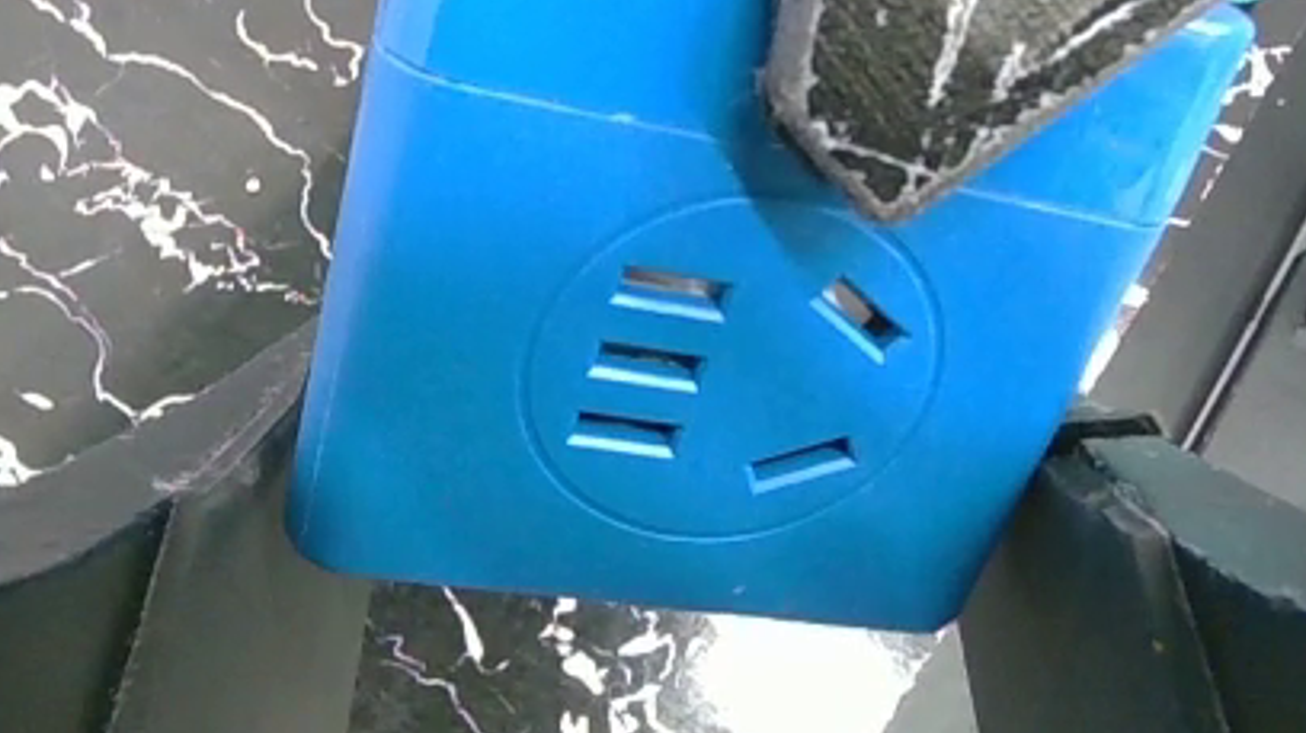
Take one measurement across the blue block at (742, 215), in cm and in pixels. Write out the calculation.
Actual size ≈ 5.8 cm
Edges: (359, 121), (1114, 307)
Apparent size = √((1114 - 359)² + (307 - 121)²) = 778 px
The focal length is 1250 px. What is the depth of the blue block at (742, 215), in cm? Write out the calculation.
Depth = focal length × actual size / apparent size = 1250 × 5.8 / 778 = 9.3 cm
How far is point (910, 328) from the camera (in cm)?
9.5
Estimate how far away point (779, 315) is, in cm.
9.3
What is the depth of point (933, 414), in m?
0.099
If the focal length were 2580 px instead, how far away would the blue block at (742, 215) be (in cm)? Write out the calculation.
Depth = focal length × actual size / apparent size = 2580 × 5.8 / 778 = 19.2 cm
